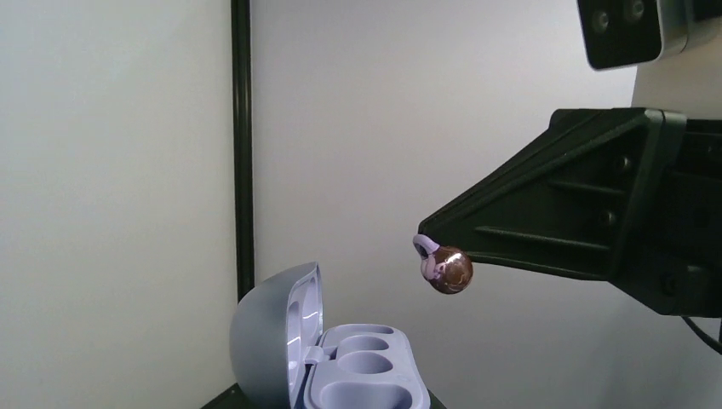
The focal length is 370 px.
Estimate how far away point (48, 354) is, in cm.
51.6
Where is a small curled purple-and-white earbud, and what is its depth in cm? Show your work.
Pixel: (447, 268)
Edges: (431, 285), (447, 246)
Span in pixels = sqrt((447 - 431)**2 + (285 - 246)**2) = 42 px
Actual span ~ 1.6 cm
Depth = focal length * actual span / span in pixels = 370 * 1.6 / 42 = 14.1 cm
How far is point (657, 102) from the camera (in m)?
0.148
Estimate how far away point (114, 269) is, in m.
0.596
